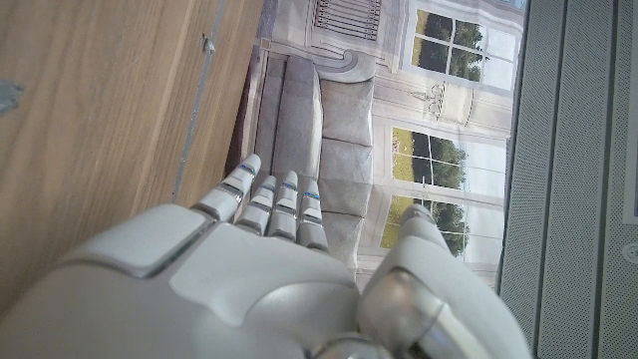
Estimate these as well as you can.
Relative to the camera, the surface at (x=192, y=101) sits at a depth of 0.291 meters.
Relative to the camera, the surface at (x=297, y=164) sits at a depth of 0.574 meters.
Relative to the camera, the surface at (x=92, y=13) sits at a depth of 0.129 meters.
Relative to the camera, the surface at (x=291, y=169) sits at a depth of 0.571 meters.
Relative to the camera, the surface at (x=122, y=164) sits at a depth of 0.182 meters.
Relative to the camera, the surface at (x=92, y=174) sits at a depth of 0.154 meters.
